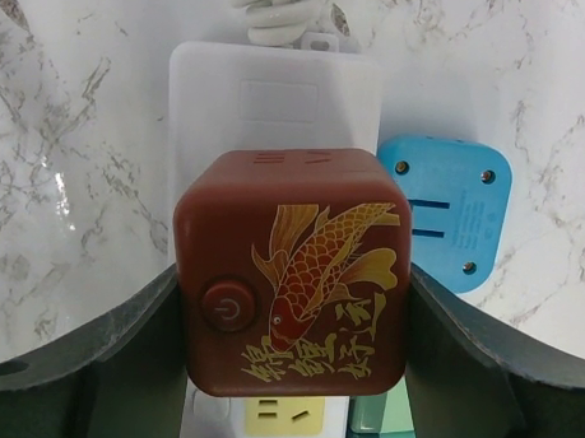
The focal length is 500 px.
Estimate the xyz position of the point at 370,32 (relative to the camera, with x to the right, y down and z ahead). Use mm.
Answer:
(33, -79, 207)

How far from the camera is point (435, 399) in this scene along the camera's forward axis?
105mm

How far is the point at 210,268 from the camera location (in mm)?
116

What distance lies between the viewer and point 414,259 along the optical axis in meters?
0.210

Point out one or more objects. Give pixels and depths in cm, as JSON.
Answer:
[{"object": "blue plug", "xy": [445, 209], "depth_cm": 20.4}, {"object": "dark red cube plug", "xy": [293, 280], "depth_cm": 11.6}]

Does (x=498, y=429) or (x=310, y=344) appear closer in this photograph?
(x=498, y=429)

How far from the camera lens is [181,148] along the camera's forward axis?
7.52 inches

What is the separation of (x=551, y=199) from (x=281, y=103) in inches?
5.60

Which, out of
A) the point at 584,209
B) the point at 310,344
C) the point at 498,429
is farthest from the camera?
the point at 584,209

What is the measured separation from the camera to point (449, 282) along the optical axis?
0.700ft

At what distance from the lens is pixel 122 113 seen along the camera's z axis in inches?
8.11

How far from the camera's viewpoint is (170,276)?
0.424 feet

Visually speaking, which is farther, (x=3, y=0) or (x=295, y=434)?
(x=295, y=434)

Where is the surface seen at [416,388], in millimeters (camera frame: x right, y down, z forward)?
(30, 41, 122)

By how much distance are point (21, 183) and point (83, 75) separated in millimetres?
53

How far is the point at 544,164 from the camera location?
0.231 meters

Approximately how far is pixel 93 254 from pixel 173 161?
6.2 cm

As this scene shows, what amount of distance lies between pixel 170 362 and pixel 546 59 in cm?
20.3
